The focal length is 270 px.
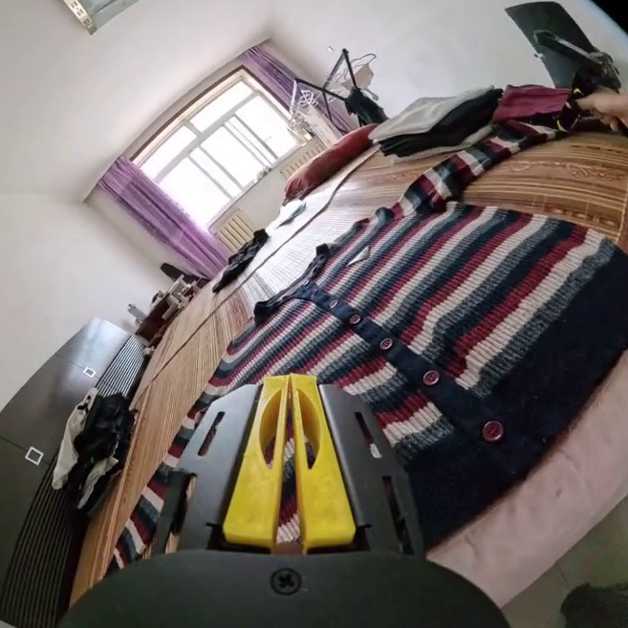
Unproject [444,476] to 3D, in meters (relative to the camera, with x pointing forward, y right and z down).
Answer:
(0.209, 0.131, 0.146)

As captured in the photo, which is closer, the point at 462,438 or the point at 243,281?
the point at 462,438

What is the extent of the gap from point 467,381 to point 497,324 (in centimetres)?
8.5

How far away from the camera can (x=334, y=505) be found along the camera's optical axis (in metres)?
0.061

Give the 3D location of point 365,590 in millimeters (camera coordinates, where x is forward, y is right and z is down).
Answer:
(34, 13, 54)

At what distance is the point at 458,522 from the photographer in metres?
0.177

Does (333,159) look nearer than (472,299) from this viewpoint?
No

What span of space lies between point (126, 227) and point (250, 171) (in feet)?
7.606

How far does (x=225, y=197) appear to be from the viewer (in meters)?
4.373

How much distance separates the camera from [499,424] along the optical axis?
211mm

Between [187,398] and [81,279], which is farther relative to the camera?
[81,279]

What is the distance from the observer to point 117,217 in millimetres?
3751

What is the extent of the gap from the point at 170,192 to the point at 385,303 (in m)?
4.886

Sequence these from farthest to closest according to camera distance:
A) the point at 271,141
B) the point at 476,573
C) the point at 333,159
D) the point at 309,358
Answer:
the point at 271,141 → the point at 333,159 → the point at 309,358 → the point at 476,573

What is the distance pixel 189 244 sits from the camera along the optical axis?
13.994ft

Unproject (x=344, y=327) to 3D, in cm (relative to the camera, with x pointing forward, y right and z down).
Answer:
(49.1, 5.6, 2.3)

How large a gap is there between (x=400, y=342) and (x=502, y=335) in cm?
14.2

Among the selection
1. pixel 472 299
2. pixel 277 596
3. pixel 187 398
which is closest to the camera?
pixel 277 596

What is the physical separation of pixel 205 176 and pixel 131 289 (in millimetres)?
2399

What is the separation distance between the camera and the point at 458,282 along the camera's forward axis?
1.279 feet

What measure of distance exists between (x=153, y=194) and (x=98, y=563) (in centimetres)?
479.4

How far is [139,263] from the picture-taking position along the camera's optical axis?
3.683 meters

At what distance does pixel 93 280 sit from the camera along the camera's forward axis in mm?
2412
